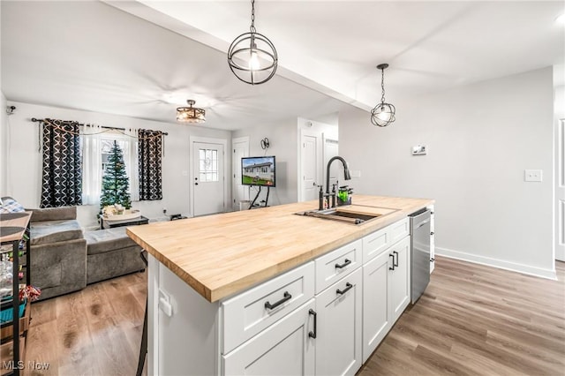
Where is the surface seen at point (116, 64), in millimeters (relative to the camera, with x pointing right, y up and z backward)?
(-1811, 1347, -2699)

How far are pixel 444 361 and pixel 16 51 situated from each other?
447cm

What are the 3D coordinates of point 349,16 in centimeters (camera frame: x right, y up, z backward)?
(52, 133, -191)

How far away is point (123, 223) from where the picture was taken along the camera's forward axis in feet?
12.8

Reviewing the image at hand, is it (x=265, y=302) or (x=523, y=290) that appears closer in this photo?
(x=265, y=302)

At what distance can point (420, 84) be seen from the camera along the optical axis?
326cm

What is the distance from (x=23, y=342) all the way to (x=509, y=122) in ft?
16.6

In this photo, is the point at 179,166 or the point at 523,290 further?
the point at 179,166

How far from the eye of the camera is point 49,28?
6.71 ft

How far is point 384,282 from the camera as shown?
5.37ft

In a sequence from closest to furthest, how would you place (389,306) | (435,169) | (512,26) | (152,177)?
(389,306) < (512,26) < (435,169) < (152,177)

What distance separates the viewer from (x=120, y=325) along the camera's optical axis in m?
1.96

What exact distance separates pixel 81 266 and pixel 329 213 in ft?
8.29

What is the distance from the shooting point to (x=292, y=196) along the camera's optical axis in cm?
555

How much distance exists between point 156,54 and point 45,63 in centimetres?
133

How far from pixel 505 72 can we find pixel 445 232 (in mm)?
2111

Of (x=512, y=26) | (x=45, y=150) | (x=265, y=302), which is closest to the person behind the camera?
(x=265, y=302)

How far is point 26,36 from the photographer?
215cm

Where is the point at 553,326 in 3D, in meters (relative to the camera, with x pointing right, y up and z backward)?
(2.13, -1.09, -1.94)

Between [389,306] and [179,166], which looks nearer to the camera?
[389,306]

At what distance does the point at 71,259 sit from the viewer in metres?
2.43

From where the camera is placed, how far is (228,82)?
3.24 metres

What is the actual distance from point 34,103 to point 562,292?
7641 millimetres
